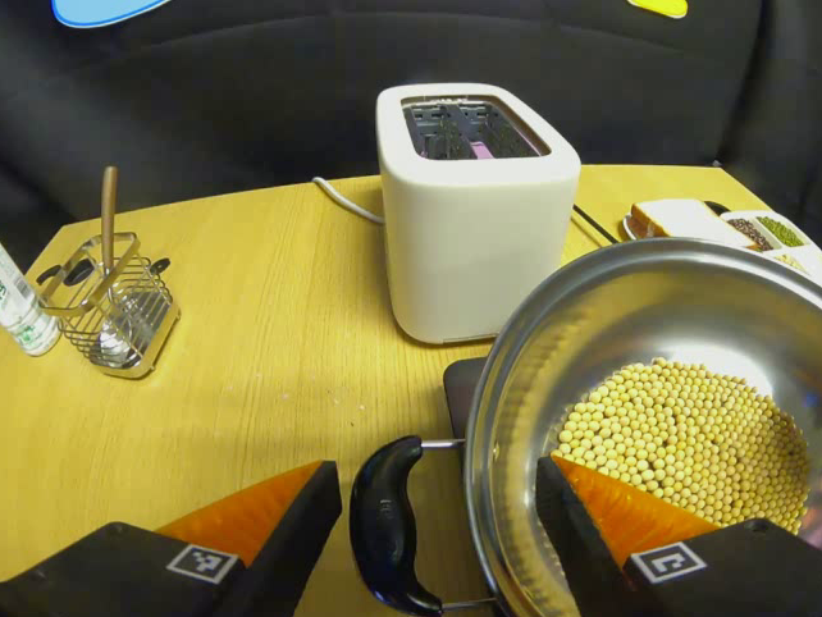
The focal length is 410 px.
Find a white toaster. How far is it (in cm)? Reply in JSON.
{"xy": [480, 167], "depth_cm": 22.3}
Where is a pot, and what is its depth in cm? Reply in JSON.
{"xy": [690, 301], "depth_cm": 21.9}
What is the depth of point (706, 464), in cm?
17.3
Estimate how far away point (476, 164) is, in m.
0.224
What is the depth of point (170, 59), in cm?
41.3
